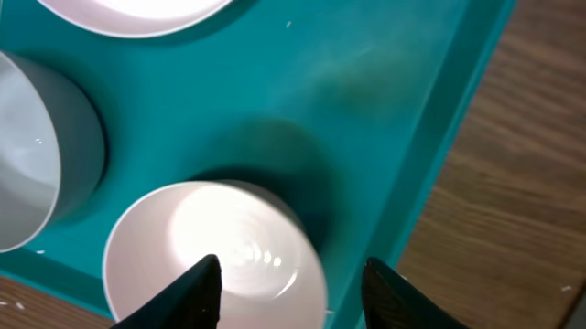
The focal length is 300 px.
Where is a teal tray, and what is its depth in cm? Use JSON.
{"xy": [309, 108], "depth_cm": 17.6}
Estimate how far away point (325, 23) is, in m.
0.165
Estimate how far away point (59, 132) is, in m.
0.156
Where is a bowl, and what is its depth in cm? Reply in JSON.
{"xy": [196, 219], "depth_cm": 19.0}
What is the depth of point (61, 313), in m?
0.236
